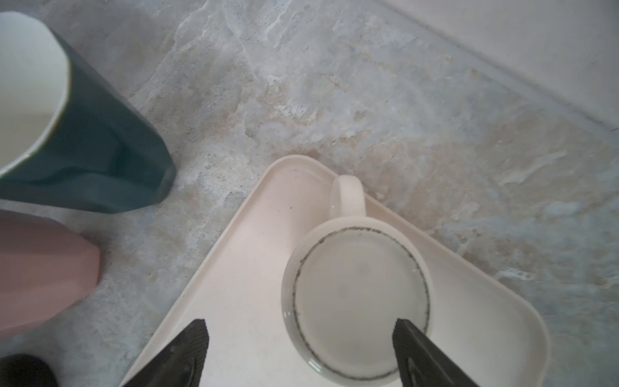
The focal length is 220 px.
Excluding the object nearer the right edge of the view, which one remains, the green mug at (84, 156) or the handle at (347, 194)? the green mug
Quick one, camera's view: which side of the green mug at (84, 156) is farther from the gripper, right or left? left
